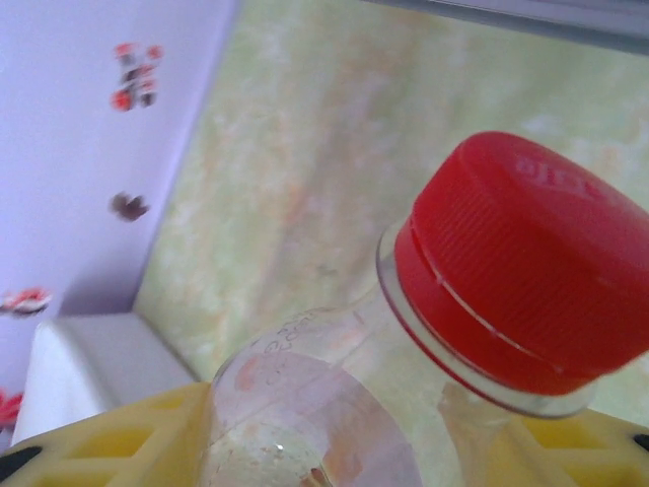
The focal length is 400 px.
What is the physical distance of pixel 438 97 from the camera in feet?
0.810

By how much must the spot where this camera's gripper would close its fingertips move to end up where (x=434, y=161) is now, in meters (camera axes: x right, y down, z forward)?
(0.065, -0.088, 0.153)

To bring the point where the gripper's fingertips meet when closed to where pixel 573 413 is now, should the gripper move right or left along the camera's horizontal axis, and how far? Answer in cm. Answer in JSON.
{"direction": "right", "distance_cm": 4.1}

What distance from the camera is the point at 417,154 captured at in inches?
9.96

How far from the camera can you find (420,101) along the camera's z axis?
254 millimetres

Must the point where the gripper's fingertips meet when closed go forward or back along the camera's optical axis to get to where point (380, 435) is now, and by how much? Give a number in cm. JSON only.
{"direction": "back", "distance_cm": 1.9}

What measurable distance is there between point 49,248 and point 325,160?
0.314 m

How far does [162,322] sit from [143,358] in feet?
0.183

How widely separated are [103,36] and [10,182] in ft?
0.515

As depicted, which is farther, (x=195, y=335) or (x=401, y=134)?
(x=195, y=335)

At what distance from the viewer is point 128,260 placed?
0.473 meters

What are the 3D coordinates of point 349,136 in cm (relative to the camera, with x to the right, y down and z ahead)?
(1.6, -7.8, 28.7)

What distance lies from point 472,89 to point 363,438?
0.220m

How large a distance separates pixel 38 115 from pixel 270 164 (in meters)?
0.212

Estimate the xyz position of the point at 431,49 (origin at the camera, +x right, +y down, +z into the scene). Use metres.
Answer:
(0.067, -0.125, 0.252)

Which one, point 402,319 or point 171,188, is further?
point 171,188

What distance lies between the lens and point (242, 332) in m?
0.343

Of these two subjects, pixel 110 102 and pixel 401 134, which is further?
pixel 110 102

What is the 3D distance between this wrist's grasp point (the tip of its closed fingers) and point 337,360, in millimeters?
20

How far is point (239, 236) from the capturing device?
1.161 ft

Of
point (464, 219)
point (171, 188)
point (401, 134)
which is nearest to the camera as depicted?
point (464, 219)

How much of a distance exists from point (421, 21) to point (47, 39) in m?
0.302

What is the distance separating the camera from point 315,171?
305 mm

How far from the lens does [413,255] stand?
0.065 meters

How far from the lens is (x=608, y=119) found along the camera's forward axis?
0.191 metres

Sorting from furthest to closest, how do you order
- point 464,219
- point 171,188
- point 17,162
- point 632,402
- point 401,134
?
point 171,188, point 17,162, point 401,134, point 632,402, point 464,219

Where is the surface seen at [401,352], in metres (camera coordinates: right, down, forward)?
(0.013, 0.019, 0.070)
